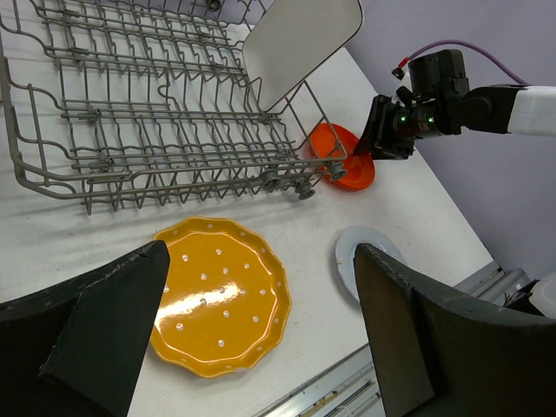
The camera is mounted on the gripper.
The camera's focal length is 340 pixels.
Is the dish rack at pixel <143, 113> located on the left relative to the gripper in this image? Yes
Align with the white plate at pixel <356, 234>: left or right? right
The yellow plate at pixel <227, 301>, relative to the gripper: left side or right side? left
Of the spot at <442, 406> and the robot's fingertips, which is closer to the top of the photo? The robot's fingertips
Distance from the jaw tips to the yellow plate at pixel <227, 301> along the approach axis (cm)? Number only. 9.9
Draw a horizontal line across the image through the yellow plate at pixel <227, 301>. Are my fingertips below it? No
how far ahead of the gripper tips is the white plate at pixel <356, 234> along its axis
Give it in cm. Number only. 25.1
